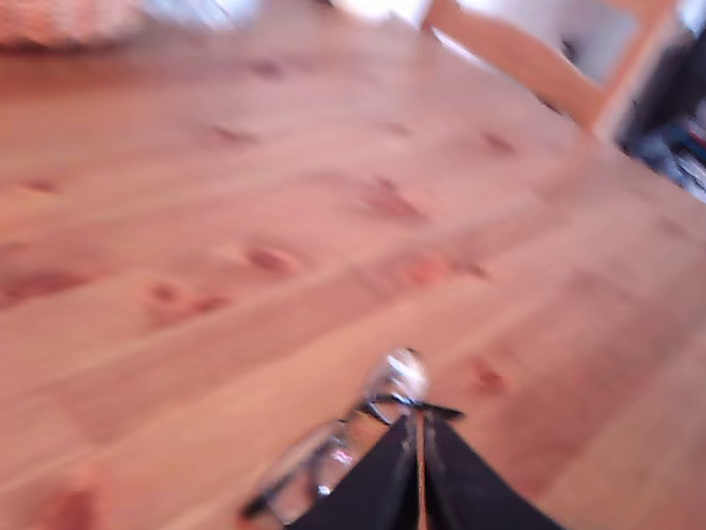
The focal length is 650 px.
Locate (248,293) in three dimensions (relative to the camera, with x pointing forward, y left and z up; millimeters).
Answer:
(377, 59, -16)

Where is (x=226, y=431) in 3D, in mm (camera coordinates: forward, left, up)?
(300, 58, -76)

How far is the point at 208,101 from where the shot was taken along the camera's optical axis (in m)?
0.542

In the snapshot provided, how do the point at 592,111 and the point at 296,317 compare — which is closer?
the point at 296,317

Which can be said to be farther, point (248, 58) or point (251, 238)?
point (248, 58)

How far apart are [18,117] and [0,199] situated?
93mm

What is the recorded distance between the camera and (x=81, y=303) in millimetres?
339

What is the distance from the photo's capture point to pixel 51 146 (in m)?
0.437

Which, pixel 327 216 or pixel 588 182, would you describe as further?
pixel 588 182

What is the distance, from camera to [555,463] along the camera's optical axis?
0.335 m

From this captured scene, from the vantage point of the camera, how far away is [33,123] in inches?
17.78

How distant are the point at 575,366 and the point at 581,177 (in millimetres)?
283

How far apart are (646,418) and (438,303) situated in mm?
144

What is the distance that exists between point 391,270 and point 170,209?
0.144m

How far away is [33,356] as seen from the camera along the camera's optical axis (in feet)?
1.006

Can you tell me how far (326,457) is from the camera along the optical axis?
0.993 ft

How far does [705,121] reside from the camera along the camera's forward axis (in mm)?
2086
